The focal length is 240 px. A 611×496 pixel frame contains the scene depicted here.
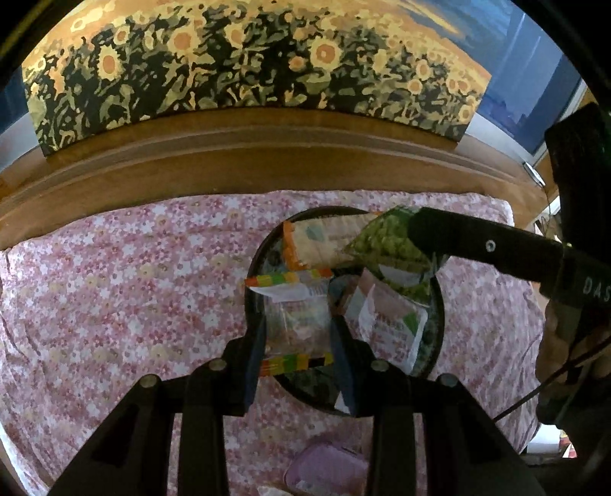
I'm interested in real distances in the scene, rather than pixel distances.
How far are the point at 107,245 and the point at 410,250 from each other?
222 millimetres

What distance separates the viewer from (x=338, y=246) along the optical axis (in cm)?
17.6

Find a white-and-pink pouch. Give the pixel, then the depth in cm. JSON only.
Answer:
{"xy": [389, 324], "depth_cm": 15.2}

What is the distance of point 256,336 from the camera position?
0.098 meters

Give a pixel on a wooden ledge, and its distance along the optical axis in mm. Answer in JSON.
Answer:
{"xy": [229, 152], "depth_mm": 156}

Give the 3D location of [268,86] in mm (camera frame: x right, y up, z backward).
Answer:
(-22, 142, -152)

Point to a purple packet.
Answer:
(324,471)

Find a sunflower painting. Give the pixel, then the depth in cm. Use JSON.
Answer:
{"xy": [229, 64], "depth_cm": 12.7}

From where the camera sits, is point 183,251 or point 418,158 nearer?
point 183,251

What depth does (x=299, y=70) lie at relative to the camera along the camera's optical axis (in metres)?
0.144

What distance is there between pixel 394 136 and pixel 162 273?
0.243 m

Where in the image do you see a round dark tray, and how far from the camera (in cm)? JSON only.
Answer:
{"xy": [438, 328], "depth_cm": 17.7}

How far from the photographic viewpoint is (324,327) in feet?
0.373

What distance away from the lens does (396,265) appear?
0.342 feet

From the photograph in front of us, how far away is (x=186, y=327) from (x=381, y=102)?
10.37 inches

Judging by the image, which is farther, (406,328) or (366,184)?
(366,184)

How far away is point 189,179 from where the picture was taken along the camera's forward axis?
0.166 meters

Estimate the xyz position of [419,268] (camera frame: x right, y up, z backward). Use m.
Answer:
(0.057, -0.004, -0.097)

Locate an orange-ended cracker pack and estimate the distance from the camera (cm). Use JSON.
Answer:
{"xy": [324, 240], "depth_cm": 17.4}

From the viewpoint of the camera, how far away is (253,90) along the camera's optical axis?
15.2 cm

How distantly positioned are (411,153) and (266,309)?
0.664 ft

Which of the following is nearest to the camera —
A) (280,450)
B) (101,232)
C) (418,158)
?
(280,450)

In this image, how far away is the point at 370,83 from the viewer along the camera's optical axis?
0.530ft
